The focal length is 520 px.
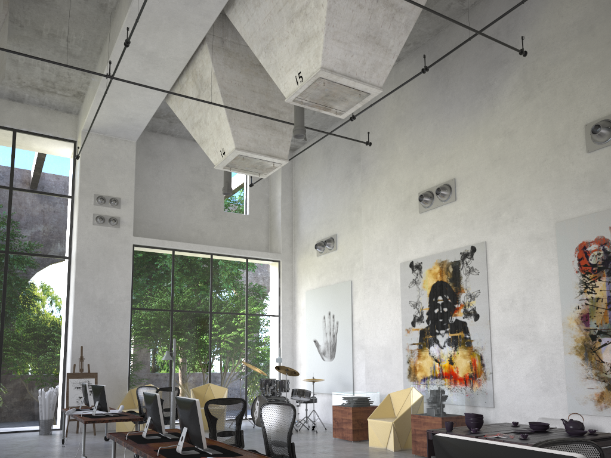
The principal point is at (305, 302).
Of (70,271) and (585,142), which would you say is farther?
(70,271)

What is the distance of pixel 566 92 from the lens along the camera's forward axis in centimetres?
845

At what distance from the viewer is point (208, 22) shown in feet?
31.4

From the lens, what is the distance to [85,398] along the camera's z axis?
10748 millimetres

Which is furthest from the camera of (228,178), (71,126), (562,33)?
(71,126)

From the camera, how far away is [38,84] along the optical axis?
512 inches

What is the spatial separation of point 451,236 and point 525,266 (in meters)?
1.86

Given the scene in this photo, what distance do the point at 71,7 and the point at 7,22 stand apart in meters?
1.81

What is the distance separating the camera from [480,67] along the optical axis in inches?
394

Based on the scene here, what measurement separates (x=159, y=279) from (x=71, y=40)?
2253 centimetres

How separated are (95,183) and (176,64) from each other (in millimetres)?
4526

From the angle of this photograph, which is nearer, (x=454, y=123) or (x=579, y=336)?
(x=579, y=336)

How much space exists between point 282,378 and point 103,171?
25.5 feet

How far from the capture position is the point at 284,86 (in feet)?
28.3

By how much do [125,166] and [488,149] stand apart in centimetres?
954

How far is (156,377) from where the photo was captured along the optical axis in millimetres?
33520

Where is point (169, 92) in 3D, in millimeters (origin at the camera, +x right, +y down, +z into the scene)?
(-2444, -3750, 9394)

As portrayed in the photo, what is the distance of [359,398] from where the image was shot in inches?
1062

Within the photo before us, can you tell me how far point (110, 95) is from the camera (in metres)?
12.1

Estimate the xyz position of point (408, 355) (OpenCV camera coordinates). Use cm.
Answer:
(221, 114, 1124)

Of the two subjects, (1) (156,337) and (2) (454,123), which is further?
(1) (156,337)

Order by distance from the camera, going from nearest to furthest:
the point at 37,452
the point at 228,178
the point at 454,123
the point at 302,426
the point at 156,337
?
the point at 37,452, the point at 454,123, the point at 228,178, the point at 302,426, the point at 156,337

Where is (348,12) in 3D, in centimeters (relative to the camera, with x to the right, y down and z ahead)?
(61, -413, 749)
